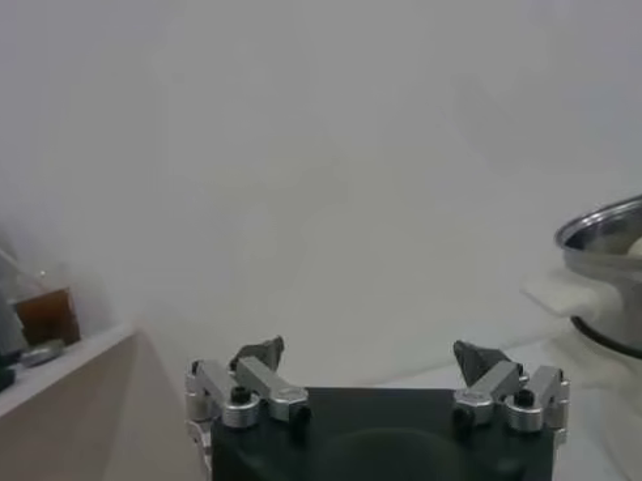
[request] The surface at (426, 127) to the surface at (513, 296), how far? Measure in inches.
[reply] around 11.5 in
[request] From the viewpoint of this shot, is the surface at (327, 305) under 18 in away?
[reply] nope
[request] Could you estimate how far the surface at (513, 296) is from the camera? Measure in inches.
[reply] around 25.6 in
[request] For this image, determine the depth of the surface at (326, 110). Measure in inches.
[reply] around 25.5 in
